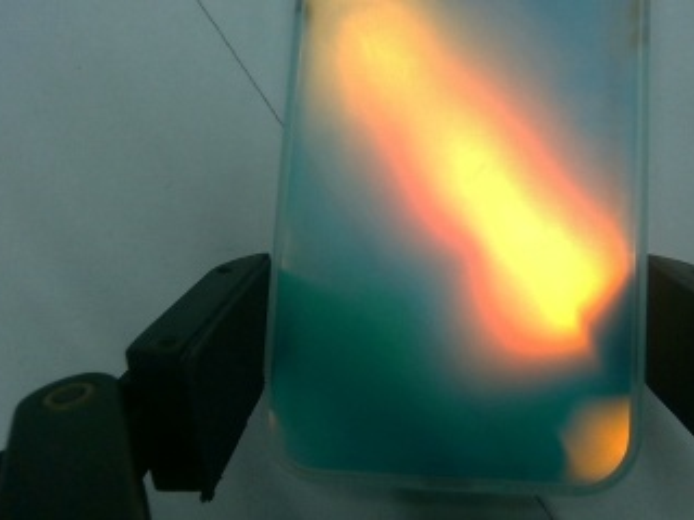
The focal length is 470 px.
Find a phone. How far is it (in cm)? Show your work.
Position in the image: (456, 362)
Edges: (274, 245), (643, 245)
Apparent size = 643 − 274 = 369 px
Physical size ≈ 6.8 cm
Depth = focal length × physical size ÷ apparent size = 470 × 6.8 ÷ 369 = 8.7 cm
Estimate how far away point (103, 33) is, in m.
0.107
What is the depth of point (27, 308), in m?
0.101
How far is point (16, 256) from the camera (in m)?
0.102
